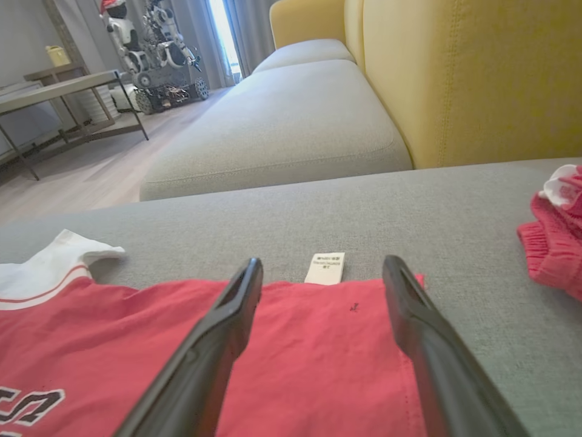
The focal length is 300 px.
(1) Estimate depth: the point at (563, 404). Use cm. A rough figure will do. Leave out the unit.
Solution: 12
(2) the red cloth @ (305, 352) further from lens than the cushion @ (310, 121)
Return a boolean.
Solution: False
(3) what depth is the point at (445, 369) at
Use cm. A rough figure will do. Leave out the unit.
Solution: 6
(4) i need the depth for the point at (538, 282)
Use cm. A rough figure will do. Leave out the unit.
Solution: 16
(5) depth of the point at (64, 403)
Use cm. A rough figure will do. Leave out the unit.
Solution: 18
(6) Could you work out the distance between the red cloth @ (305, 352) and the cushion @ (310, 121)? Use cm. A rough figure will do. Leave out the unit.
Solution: 57
